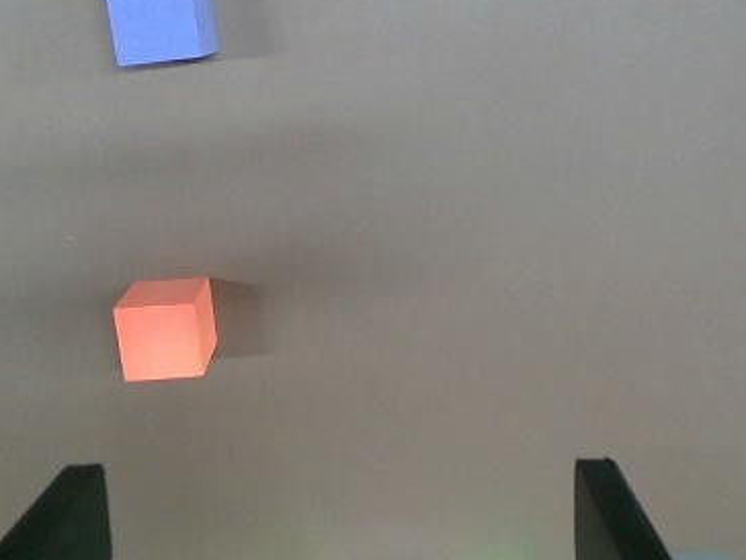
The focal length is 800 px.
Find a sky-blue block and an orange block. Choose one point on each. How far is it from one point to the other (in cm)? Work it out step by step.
Sky-blue block: pixel (164, 19), depth ≈ 54.4 cm
Orange block: pixel (164, 316), depth ≈ 59.8 cm
Offset across the image ≈ 21.4 cm
Depth offset = 59.8 − 54.4 = 5.4 cm
Distance = √(offset across the image² + depth offset²) = √(21.4² + 5.4²) = 22.1 cm
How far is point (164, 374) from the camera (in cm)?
60.9
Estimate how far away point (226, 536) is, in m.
0.71
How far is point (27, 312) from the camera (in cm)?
66.1
